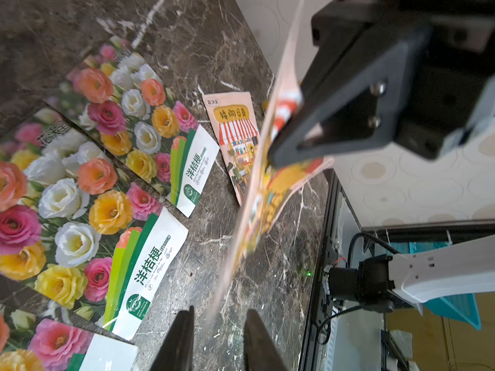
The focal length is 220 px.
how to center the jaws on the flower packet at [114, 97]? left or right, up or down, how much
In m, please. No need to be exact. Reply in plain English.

Centering the claw on the flower packet at [114, 97] means moving it 0.10 m to the left and 0.07 m up.

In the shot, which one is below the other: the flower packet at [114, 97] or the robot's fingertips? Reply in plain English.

In the shot, the robot's fingertips are below the flower packet at [114, 97].

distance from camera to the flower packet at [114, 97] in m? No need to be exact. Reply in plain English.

The estimated depth of the flower packet at [114, 97] from the camera is 0.22 m.

